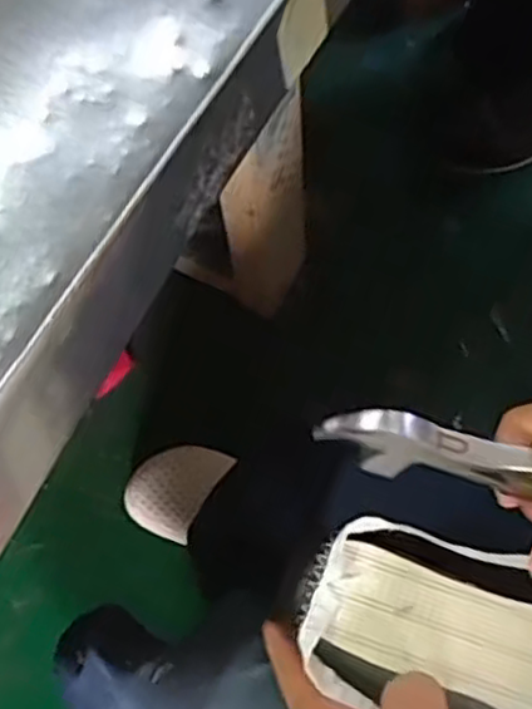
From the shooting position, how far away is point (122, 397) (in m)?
1.041

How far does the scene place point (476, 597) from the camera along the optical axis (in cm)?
39.4

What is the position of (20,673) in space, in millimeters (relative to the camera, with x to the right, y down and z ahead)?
(-277, 361, 956)

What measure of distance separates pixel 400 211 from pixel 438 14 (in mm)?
320

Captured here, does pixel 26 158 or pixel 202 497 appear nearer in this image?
pixel 26 158

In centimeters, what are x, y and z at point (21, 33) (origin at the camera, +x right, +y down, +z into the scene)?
(-11.3, -14.8, 40.0)

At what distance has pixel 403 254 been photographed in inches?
44.92

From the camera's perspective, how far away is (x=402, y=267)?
1.135m

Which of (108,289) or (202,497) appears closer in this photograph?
(108,289)

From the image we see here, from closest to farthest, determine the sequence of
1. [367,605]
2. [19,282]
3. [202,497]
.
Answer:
[19,282], [367,605], [202,497]

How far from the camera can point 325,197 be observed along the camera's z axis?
1.163 meters

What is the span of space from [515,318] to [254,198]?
42.4cm

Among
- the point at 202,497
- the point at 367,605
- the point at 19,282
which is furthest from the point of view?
the point at 202,497

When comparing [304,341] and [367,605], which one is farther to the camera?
[304,341]

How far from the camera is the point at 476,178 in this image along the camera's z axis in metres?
1.175

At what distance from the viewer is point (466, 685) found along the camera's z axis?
38.3cm

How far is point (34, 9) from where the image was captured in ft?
1.331

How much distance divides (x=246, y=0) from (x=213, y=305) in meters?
0.682

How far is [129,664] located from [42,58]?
0.345 metres

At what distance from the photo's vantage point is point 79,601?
0.986m

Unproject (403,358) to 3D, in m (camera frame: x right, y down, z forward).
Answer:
(0.176, 0.005, 1.083)

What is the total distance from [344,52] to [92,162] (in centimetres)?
95.8

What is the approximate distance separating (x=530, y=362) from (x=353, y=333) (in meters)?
0.227
